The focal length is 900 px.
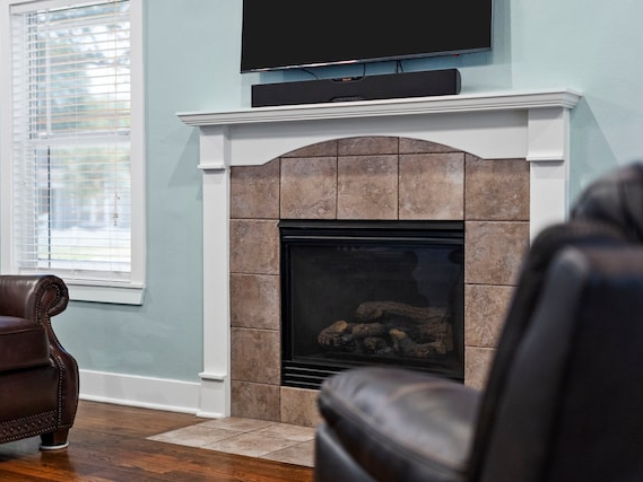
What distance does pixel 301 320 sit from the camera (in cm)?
420

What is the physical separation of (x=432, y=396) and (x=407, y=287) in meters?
2.48

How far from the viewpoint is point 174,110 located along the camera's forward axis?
450 cm

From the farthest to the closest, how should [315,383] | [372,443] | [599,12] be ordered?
[315,383], [599,12], [372,443]

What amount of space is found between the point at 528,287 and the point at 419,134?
2693mm

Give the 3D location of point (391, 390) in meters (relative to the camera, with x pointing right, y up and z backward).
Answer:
(0.11, -0.24, -1.47)

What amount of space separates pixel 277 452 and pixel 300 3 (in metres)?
1.99

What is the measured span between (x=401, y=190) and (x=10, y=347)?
170 centimetres

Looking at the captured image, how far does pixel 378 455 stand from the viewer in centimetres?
137

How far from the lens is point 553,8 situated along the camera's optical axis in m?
3.57

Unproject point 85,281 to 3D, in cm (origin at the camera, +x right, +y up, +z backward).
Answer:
(-126, -22, -480)

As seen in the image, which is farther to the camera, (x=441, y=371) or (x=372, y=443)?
(x=441, y=371)

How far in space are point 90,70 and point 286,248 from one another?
1.56 meters

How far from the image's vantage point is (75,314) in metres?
4.86

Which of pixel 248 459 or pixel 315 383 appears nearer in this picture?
pixel 248 459

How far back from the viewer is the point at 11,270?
5.12 meters

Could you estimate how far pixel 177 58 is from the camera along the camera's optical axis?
4485mm

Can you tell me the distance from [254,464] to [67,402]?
2.75 ft

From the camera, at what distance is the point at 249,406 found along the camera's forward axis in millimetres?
4285

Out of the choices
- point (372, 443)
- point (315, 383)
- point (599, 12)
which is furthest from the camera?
point (315, 383)

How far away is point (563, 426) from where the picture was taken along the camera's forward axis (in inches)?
44.4

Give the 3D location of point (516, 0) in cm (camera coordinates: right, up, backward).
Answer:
(79, 97, -364)
